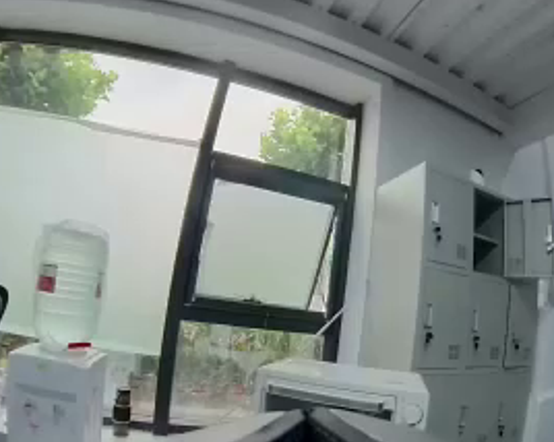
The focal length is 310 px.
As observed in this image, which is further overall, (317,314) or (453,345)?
(317,314)

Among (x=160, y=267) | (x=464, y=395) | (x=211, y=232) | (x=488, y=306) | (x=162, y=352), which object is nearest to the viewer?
(x=464, y=395)

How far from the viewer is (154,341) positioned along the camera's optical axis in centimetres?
150.3

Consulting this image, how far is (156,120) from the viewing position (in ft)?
5.765

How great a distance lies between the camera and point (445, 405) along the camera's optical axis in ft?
3.420

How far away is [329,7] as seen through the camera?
65.52 inches

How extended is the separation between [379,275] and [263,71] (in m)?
1.408

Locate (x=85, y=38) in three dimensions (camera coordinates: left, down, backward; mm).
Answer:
(1180, -1141, -1694)

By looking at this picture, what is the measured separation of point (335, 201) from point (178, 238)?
92.9 centimetres

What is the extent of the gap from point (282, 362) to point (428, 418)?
29.32 inches

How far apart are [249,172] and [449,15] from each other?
1.465 m

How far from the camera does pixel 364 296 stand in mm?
1488

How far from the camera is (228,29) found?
1.616 m

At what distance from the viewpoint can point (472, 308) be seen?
1.168 m

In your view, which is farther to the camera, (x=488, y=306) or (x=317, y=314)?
(x=317, y=314)

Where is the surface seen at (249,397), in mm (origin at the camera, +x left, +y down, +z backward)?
(171, 971, -1571)

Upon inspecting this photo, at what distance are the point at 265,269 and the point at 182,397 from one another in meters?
0.854

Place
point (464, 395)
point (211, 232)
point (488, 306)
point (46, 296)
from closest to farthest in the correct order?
point (46, 296) → point (464, 395) → point (488, 306) → point (211, 232)

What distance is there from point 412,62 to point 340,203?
101.6 centimetres

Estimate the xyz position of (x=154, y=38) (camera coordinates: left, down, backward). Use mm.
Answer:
(729, -1081, -1708)

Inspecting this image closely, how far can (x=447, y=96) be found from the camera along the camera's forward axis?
1.875 meters

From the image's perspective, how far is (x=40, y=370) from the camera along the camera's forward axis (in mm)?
843
